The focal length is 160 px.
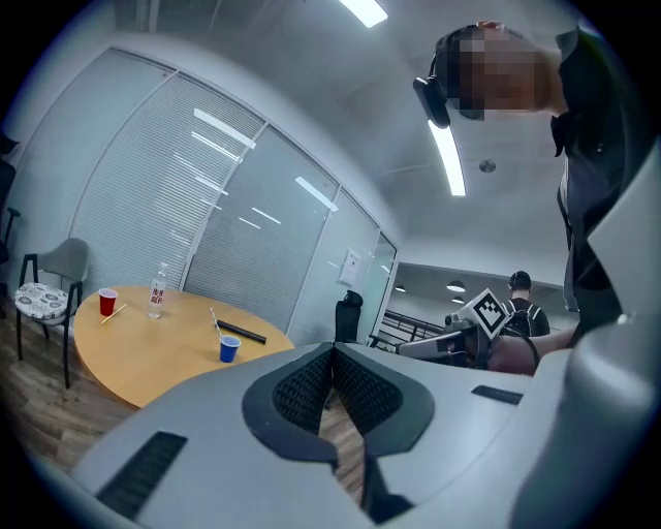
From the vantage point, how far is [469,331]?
7.28 inches

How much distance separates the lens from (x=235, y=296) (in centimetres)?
123.6

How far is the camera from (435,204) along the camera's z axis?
2.788 metres

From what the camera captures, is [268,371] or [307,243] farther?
[307,243]

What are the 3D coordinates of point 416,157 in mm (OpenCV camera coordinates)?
(1392, -1716, 1999)

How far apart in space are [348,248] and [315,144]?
1365 millimetres

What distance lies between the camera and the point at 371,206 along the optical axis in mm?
2300

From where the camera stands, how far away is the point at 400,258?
10.200 ft

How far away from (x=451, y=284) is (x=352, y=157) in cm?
384.0

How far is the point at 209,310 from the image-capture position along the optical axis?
0.773 metres

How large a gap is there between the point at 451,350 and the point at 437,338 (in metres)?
0.033

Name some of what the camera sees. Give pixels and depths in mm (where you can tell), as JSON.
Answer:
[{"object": "toppled blue cup", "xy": [229, 349], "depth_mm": 432}, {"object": "thin straw", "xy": [214, 318]}]

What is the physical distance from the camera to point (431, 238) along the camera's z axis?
2867mm

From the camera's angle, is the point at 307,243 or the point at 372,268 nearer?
the point at 307,243

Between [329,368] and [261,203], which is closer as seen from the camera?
[329,368]

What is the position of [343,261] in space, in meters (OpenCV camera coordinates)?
(0.189, -0.045, 2.053)

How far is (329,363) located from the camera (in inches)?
4.00

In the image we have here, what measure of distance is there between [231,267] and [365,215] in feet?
6.163
